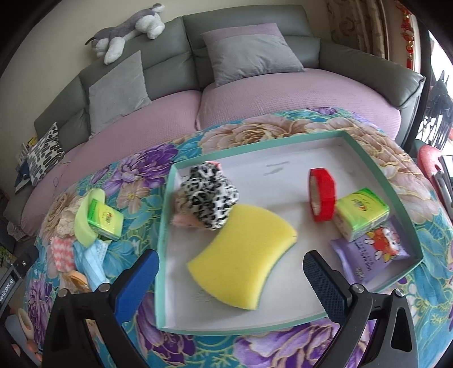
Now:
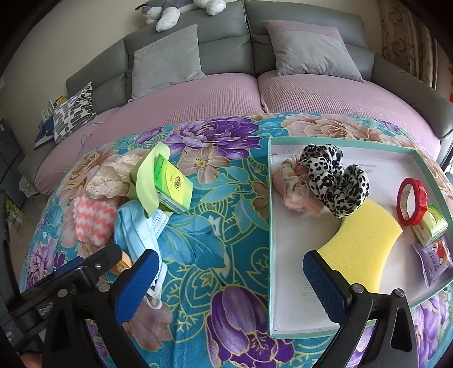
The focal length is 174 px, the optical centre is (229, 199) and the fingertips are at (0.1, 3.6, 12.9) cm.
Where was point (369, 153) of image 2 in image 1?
[281, 150]
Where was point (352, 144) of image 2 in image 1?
[258, 147]
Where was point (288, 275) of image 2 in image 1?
[183, 282]
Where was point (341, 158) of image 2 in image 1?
[216, 172]
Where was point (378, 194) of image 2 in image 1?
[284, 193]
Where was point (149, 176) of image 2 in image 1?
[84, 218]
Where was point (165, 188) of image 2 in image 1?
[99, 224]
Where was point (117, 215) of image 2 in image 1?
[73, 248]
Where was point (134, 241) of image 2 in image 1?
[86, 265]
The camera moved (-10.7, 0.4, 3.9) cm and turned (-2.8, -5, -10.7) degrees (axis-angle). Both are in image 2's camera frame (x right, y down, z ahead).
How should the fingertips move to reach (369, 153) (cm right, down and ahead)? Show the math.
Match in image 1: (281, 150)
Lens distortion: too large to triangulate
Depth by eye ≈ 20.1 cm
Right of the camera ≈ 22.0 cm
Down from the camera ≈ -7.3 cm
Offset = (right, down, depth) − fingertips = (22.0, -7.3, 20.1) − (0.1, 3.6, 12.9) = (21.9, -10.9, 7.2) cm
Is that point where the fingertips would close? no
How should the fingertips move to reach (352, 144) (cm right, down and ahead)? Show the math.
Match in image 1: (258, 147)
Lens distortion: too large to triangulate
Depth by eye ≈ 20.1 cm
Right of the camera ≈ 18.2 cm
Down from the camera ≈ -8.2 cm
Offset = (right, down, depth) − fingertips = (18.2, -8.2, 20.1) − (0.1, 3.6, 12.9) = (18.1, -11.8, 7.2) cm
Is that point where the fingertips would close? no
